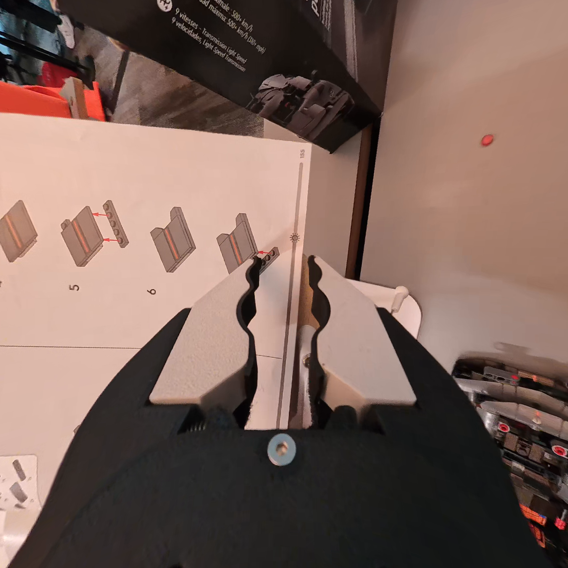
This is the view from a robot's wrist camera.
Give me the depth of the spot at pixel (510, 459).

roughly 0.210m

Distance, the spot at pixel (68, 370) to the spot at pixel (510, 459)?

roughly 0.353m

how far is it the spot at pixel (437, 290) to the spot at pixel (563, 343)

roughly 0.101m

By what amount is the spot at pixel (158, 80) deeper than the spot at pixel (437, 290)?

roughly 1.513m

What distance separates the spot at pixel (68, 370) from the camera?

roughly 0.146m

closest to cam between the spot at pixel (237, 117) and the spot at pixel (45, 386)?

the spot at pixel (45, 386)

In three-dimensional space, how far apart are the spot at pixel (237, 117) and the spot at pixel (45, 386)?

roughly 1.558m

